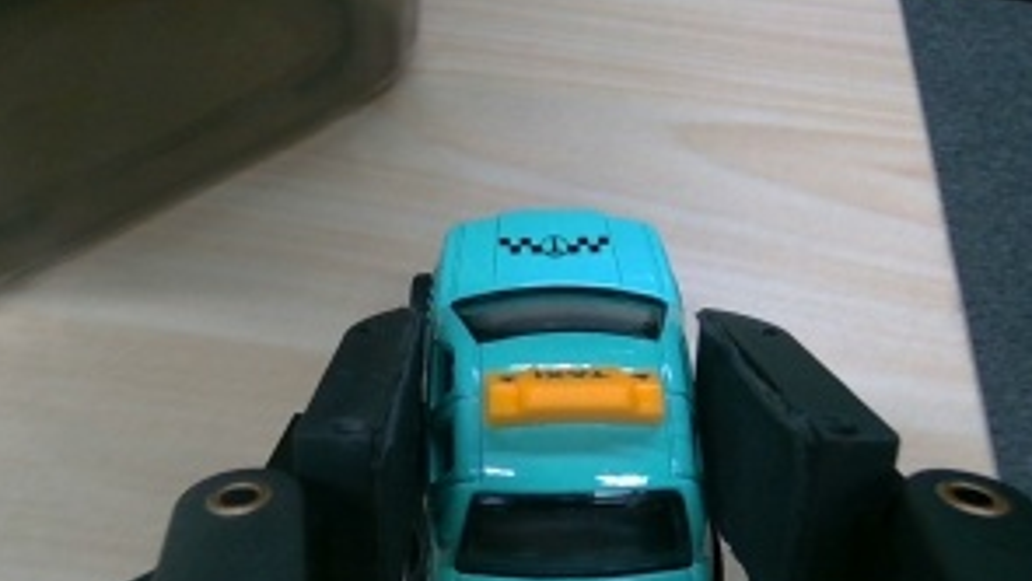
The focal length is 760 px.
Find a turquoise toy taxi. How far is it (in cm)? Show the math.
Location: (571, 537)
Edge pixels: (428, 437), (694, 437)
Size in the image = 694 − 428 = 266 px
Real size ≈ 3.0 cm
Depth = focal length × real size / size in the image = 760 × 3.0 / 266 = 8.6 cm
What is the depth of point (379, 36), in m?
0.15
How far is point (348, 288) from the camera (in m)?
0.15
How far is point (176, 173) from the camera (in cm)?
14.7
